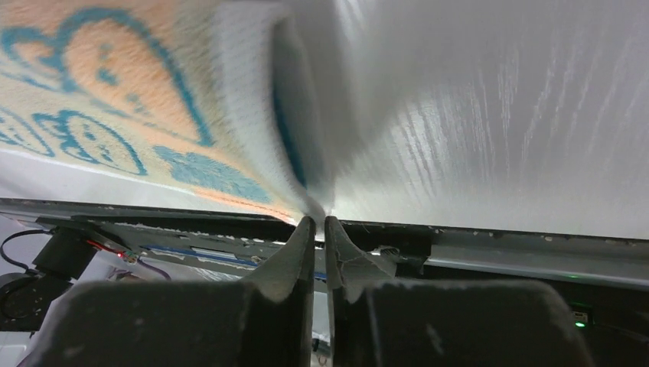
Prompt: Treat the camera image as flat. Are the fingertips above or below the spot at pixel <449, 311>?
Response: above

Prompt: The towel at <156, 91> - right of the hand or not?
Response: no

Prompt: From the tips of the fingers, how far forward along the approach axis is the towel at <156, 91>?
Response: 18 millimeters

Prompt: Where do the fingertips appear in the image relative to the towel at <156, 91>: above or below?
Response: below

